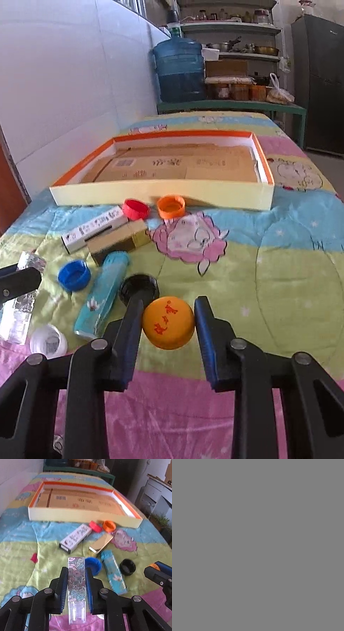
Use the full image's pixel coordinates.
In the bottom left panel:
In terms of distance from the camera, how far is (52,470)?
0.89 m

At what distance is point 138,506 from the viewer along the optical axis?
5.045 ft

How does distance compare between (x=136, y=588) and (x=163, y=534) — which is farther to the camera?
(x=163, y=534)

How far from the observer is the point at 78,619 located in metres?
0.09

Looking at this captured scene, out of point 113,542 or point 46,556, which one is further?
point 113,542

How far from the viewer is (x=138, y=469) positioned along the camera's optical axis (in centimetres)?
178.1

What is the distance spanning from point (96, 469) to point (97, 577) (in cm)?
127.8

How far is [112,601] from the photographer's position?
0.224 feet

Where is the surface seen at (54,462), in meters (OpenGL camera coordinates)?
(-0.311, 0.857, -0.837)

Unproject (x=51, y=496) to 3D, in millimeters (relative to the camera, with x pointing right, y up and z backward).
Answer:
(-108, 154, -299)

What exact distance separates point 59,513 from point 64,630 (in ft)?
0.69

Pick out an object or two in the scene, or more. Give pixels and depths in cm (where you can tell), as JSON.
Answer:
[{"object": "clear floral-printed box", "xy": [76, 579]}, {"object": "gold box", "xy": [101, 543], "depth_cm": 19.1}, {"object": "shallow orange-rimmed tray", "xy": [79, 514], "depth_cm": 22.7}, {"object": "white printed box", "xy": [75, 539], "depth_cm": 19.3}, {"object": "blue patterned box", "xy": [114, 573], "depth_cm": 16.1}, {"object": "dark fridge", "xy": [124, 461], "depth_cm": 159.3}]

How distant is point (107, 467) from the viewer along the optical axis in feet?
5.85

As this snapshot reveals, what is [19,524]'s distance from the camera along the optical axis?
0.20 meters

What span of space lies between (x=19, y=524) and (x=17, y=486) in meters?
0.21

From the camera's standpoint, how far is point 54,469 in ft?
2.83

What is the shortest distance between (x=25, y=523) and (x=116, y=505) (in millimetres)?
311

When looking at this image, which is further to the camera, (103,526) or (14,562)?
(103,526)
